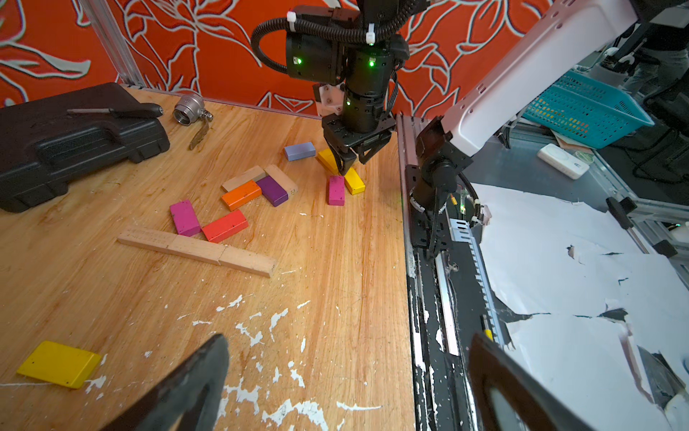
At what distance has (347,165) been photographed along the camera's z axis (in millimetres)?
385

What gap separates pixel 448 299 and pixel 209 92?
2.559ft

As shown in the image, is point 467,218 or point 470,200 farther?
point 470,200

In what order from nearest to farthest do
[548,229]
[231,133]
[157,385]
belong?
1. [157,385]
2. [548,229]
3. [231,133]

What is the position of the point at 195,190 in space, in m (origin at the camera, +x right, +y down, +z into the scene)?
(-0.275, -0.029, 0.432)

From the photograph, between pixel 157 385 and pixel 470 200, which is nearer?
pixel 157 385

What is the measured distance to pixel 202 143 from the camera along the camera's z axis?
1.685 feet

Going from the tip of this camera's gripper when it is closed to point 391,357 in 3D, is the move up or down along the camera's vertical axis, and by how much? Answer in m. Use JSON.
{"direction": "down", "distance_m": 0.126}

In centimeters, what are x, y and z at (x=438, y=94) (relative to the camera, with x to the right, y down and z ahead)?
(24.2, -28.6, 65.1)

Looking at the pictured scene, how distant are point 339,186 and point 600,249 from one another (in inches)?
20.07

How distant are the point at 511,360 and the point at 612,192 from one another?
0.767m

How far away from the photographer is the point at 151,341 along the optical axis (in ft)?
0.934

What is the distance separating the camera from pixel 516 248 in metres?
0.437

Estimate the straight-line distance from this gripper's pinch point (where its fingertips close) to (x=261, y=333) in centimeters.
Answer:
25.5

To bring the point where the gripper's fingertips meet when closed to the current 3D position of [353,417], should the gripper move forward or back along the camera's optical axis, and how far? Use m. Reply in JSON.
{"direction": "forward", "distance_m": 0.169}

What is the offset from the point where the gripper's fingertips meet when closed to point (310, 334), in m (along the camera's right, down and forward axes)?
(-0.050, 0.101, 0.214)

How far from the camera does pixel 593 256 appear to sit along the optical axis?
0.447 m

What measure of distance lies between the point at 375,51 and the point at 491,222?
1.201 feet

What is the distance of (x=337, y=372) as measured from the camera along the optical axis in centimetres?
28.7

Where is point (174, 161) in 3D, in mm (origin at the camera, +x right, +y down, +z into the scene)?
(-340, -86, 471)

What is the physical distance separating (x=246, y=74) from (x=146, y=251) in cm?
50.1

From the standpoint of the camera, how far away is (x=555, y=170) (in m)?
0.608

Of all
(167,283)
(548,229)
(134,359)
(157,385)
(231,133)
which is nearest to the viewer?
(157,385)

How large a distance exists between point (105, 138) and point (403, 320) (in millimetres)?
563

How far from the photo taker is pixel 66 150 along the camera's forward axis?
1.262ft

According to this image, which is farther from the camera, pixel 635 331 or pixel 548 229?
pixel 548 229

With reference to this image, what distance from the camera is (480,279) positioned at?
38.9 centimetres
